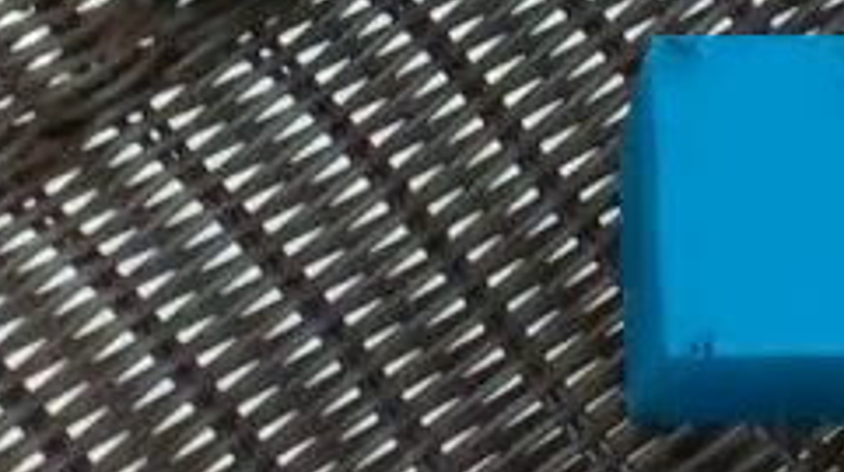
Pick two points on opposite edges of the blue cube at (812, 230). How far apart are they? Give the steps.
Real size ≈ 7.2 cm
Opposite edges: (812, 36), (812, 421)
Size in pixels = 421 − 36 = 385 px
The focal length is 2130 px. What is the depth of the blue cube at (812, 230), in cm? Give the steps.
Distance from the camera = focal length × real size ÷ size in pixels = 2130 × 7.2 ÷ 385 = 39.8 cm
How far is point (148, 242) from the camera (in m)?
0.471
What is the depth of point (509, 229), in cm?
47.1
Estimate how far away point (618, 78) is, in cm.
48.5
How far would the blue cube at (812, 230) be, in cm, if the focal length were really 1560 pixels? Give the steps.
Distance from the camera = focal length × real size ÷ size in pixels = 1560 × 7.2 ÷ 385 = 29.2 cm
